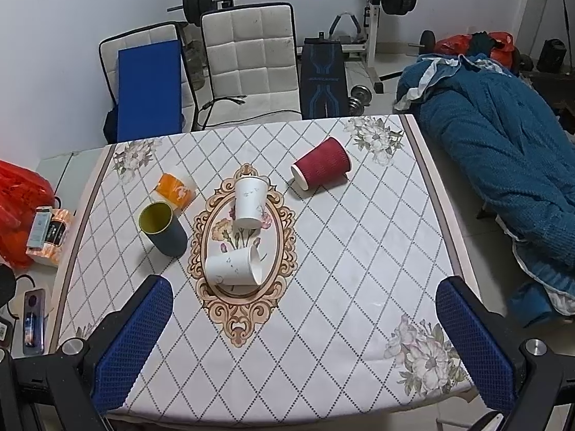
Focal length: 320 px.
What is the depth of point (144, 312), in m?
0.087
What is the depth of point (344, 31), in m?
2.293
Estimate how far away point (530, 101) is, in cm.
138.9
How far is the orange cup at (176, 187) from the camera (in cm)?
68.0
